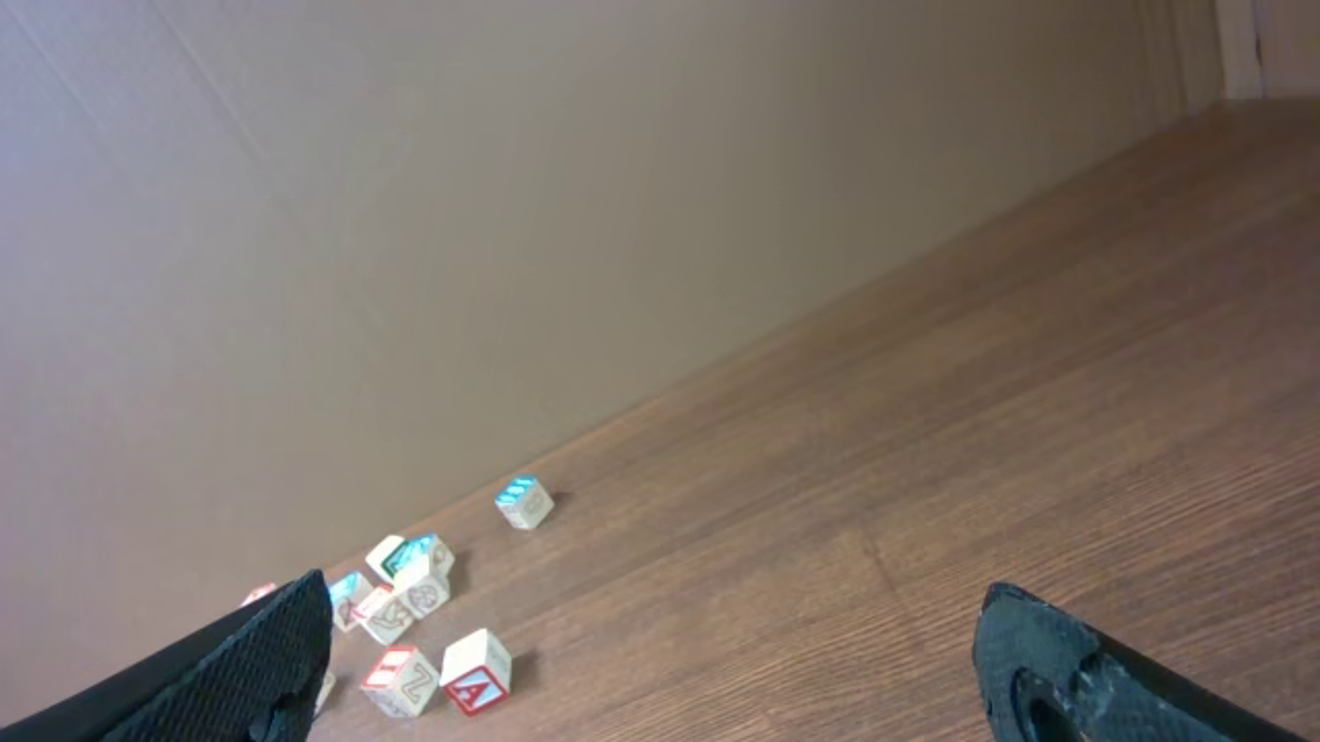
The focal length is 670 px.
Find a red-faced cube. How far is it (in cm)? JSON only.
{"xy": [479, 662], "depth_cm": 37.7}
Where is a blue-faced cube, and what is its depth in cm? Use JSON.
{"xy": [524, 501], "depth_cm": 53.9}
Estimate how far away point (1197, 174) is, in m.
0.50
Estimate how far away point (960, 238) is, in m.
0.61
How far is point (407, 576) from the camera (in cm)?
51.5
